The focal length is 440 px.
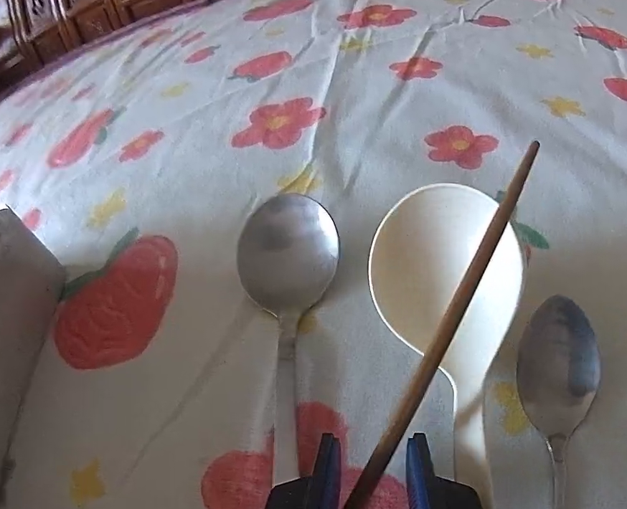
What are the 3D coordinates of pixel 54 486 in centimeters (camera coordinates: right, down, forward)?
(-11.6, 9.0, 14.7)

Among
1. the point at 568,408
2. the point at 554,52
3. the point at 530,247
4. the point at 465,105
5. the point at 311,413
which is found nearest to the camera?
the point at 568,408

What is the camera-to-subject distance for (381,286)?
0.142 meters

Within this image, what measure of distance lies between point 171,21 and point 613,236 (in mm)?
597

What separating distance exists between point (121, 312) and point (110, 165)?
0.477 feet

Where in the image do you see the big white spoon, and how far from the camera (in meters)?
(429, 259), 0.138 meters

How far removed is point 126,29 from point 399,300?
1348 millimetres

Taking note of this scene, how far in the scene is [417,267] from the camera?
13.9 cm

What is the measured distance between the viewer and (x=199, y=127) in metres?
0.288

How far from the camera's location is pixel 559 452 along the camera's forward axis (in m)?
0.110

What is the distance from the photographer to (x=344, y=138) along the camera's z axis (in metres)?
0.234

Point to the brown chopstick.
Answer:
(450, 317)

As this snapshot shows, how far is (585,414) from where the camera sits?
0.113m

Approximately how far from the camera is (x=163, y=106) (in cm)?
33.3

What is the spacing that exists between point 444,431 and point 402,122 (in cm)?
16.7

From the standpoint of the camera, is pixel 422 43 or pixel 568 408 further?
pixel 422 43

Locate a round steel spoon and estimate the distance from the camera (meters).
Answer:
[289,252], 0.175 meters

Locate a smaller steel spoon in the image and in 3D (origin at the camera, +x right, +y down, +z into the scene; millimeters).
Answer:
[558,360], at (75, 30, 118)

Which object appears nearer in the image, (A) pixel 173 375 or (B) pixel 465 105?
(A) pixel 173 375

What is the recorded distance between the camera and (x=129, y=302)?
0.651 feet

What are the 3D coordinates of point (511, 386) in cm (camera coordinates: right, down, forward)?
(6.4, 4.1, 12.8)
